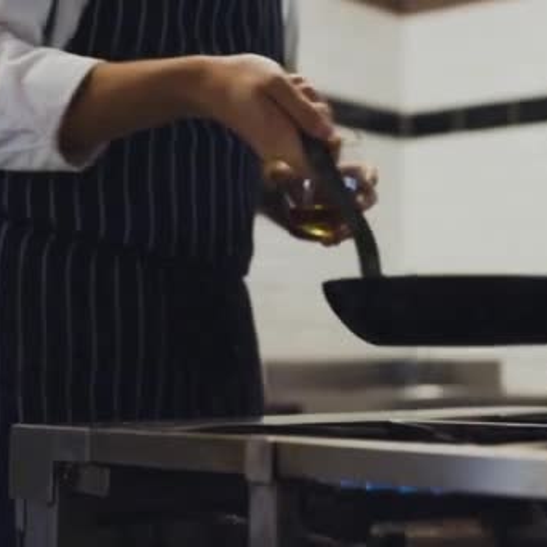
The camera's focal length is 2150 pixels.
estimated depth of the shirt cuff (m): 2.13
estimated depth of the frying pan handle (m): 2.08
